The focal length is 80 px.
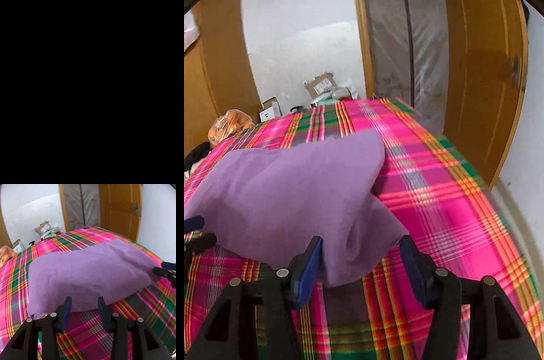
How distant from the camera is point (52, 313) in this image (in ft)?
0.236

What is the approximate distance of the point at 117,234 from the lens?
45.4cm

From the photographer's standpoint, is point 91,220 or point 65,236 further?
point 91,220

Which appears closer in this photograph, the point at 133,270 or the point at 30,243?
the point at 133,270

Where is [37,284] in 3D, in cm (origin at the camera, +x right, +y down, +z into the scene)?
(-10.0, 2.3, 14.2)

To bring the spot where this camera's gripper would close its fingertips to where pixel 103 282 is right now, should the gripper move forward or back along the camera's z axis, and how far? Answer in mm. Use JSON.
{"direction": "forward", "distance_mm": 39}

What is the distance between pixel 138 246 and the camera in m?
0.339

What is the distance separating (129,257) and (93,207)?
1.770 metres

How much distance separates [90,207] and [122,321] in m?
1.896

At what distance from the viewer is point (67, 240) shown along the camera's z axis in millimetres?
413

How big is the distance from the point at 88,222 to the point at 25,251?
60.94 inches

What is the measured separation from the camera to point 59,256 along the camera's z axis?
0.215 metres

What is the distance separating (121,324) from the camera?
0.058 meters

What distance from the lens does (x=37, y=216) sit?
89.1 cm

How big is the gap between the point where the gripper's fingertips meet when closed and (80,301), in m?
0.025

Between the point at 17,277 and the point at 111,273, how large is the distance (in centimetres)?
32.9

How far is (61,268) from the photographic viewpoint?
180 mm

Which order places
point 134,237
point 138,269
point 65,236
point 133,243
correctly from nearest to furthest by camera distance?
point 138,269 → point 133,243 → point 65,236 → point 134,237

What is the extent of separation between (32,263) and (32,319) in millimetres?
189

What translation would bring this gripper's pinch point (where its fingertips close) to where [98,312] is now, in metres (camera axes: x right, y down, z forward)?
(0.025, 0.035, 0.021)

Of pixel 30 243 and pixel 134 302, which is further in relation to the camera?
pixel 30 243

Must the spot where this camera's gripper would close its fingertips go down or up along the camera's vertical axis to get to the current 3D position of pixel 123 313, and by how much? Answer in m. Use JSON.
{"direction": "down", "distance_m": 0.038}

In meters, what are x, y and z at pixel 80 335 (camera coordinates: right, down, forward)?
(-0.013, 0.112, 0.116)

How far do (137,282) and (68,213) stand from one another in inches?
65.13

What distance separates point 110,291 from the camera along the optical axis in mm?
161

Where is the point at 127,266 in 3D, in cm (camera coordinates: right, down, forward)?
(9.7, -1.3, 18.8)

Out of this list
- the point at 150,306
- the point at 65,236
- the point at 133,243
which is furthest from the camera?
the point at 65,236
